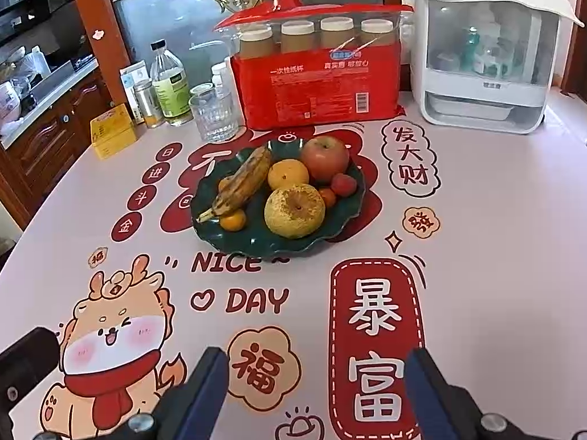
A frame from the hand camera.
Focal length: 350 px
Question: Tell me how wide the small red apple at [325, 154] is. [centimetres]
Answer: 6.0 cm.

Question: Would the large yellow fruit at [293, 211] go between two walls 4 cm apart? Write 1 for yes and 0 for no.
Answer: 0

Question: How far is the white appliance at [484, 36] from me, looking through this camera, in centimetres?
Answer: 44.0 cm.

